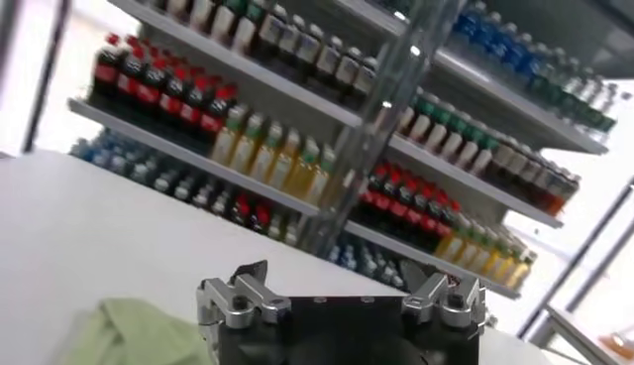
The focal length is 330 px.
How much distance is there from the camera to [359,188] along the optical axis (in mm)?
1093

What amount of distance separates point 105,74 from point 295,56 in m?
0.610

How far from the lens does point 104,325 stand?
32.1 cm

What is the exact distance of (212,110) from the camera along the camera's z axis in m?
1.090

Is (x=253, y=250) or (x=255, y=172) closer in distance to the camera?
(x=253, y=250)

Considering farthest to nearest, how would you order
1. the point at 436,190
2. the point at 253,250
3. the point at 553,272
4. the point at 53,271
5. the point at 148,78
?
the point at 553,272 > the point at 436,190 > the point at 148,78 > the point at 253,250 > the point at 53,271

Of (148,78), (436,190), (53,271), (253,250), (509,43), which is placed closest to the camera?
(53,271)

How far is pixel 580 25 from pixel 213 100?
1.410 metres

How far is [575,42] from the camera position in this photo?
1337 millimetres

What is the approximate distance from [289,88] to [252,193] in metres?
0.458

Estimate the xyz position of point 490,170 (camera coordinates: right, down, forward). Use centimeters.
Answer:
(69.3, -7.0, 129.8)

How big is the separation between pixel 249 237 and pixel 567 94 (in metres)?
1.357

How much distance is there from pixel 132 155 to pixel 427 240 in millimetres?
1174

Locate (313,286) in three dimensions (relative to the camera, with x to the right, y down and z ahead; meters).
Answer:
(-0.006, 0.171, 0.569)

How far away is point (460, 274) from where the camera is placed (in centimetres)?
133.5

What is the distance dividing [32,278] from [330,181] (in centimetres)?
91.8

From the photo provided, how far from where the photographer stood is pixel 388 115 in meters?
1.043

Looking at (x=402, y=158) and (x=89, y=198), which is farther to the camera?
(x=402, y=158)

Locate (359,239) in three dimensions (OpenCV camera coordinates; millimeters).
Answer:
(188, 231, 1466)

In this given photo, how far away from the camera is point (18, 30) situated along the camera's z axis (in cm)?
152.8

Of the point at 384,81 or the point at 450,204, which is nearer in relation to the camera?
the point at 384,81

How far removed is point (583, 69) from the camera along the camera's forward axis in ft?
4.163

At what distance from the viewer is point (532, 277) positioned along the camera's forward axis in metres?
1.945
